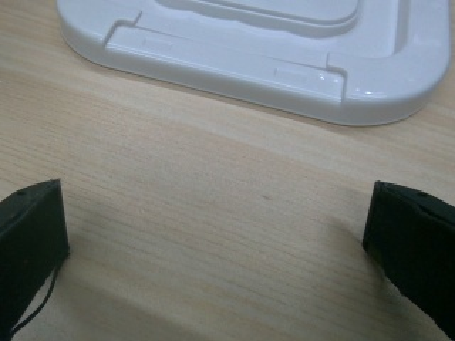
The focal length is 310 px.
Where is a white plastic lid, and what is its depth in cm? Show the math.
Pixel: (334, 60)
Edges: (98, 62), (448, 62)
Span in the image = 448 − 98 = 350 px
Physical span ≈ 13.6 cm
Depth = focal length × physical span / span in the image = 310 × 13.6 / 350 = 12.0 cm
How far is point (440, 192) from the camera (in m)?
0.104
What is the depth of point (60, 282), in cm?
9.1
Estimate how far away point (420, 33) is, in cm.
12.4
